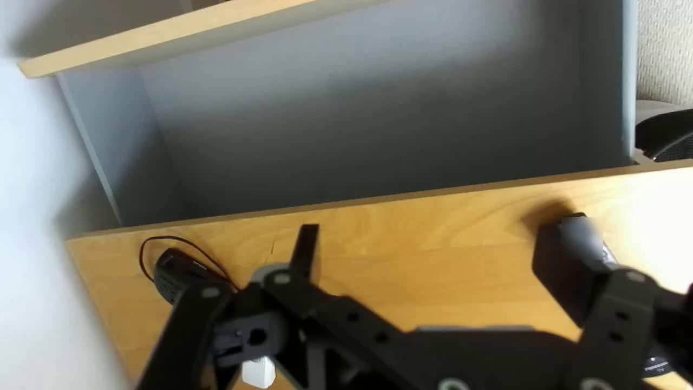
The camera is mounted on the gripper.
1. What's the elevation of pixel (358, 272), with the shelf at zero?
Its height is 0.0 cm.
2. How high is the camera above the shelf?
The camera is at 41.7 cm.
